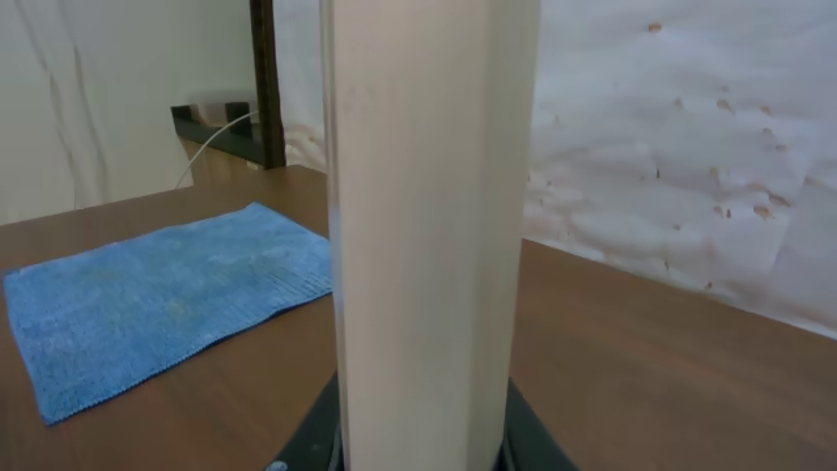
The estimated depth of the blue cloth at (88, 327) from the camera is three hundred eighty-six millimetres.
